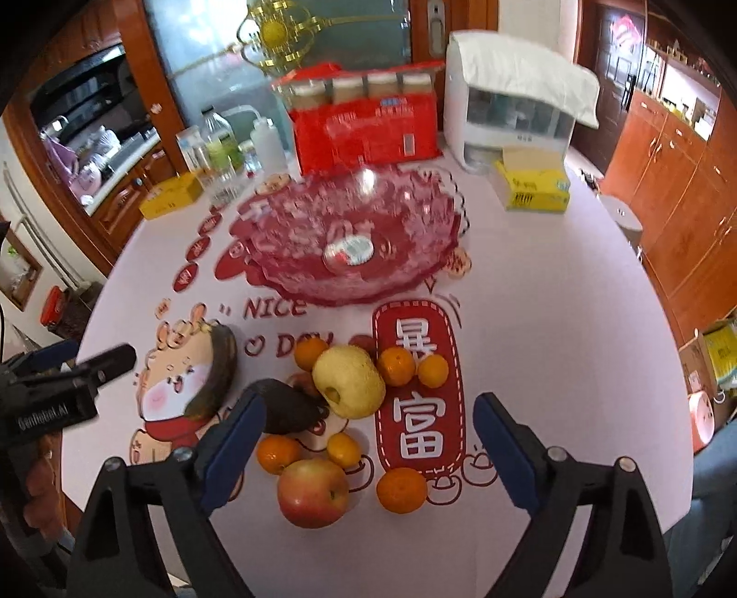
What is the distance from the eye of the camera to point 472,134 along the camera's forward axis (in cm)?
40.3

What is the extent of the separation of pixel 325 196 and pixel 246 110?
0.342 metres

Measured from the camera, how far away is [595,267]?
35.2cm

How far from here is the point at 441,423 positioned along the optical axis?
269 mm

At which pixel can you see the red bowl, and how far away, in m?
[350,249], 0.394 m

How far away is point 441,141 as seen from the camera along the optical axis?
563 mm

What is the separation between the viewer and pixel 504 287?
34.6 centimetres

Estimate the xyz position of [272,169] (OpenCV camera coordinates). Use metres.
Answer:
(-0.218, -0.331, 0.544)

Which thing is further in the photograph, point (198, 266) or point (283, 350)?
point (198, 266)

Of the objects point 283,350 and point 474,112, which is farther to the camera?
point 474,112

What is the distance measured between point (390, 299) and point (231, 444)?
0.940 feet

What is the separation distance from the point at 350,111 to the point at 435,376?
0.452 metres

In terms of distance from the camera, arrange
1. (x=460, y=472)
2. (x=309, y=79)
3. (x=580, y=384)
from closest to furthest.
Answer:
(x=460, y=472) < (x=580, y=384) < (x=309, y=79)

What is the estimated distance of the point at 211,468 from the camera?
0.216ft

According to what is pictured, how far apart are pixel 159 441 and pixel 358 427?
273 millimetres

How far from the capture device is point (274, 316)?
35.2 cm

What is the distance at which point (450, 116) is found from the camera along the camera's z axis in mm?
438

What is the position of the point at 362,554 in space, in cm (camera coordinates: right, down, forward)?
(-0.7, 23.6, 20.4)
